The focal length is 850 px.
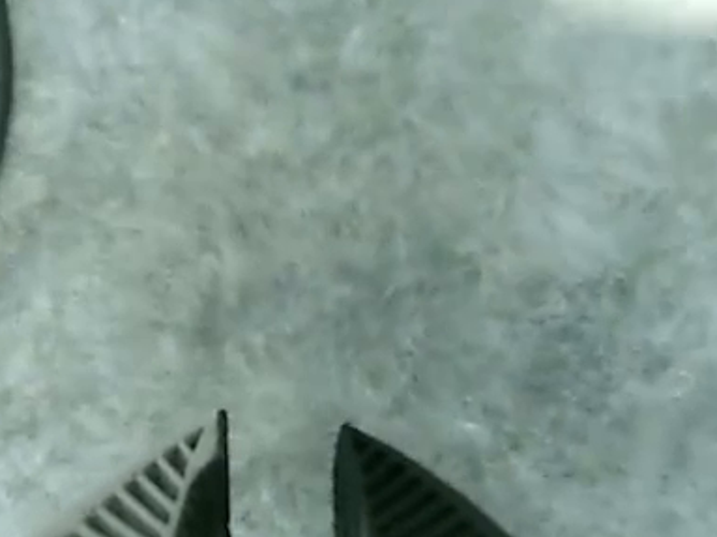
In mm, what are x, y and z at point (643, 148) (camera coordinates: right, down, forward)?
(39, -16, 119)

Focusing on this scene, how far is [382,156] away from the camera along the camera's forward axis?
0.122 m

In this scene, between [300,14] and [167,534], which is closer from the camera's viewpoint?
[167,534]

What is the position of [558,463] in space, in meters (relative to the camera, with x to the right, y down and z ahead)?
(0.028, 0.027, 0.120)

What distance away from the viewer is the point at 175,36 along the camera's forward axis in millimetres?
124

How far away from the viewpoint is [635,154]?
0.119 meters

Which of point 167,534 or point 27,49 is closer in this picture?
point 167,534

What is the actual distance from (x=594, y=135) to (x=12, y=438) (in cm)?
9.5

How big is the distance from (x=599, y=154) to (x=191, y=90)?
2.29 inches

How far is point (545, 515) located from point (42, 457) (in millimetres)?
74

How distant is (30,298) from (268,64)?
0.162 feet

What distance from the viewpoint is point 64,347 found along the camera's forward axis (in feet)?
0.409

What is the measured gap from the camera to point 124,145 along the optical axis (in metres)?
0.124

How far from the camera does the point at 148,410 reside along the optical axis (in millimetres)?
124

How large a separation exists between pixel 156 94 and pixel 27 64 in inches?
0.80

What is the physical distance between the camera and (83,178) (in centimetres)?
12.5

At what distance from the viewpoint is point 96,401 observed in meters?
0.124

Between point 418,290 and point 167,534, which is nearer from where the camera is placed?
point 167,534

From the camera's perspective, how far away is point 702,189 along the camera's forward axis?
0.389 feet

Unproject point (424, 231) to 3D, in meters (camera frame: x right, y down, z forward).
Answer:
(0.009, -0.005, 0.121)
